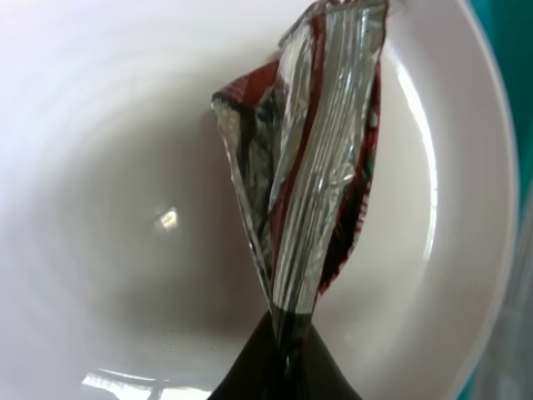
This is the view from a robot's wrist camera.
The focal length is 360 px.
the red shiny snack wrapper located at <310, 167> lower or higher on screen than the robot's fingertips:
higher
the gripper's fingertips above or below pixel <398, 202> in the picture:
below
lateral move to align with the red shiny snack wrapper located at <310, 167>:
right by 0.6 centimeters
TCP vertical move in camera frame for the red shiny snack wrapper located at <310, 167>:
up
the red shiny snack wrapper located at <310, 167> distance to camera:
7.7 centimeters
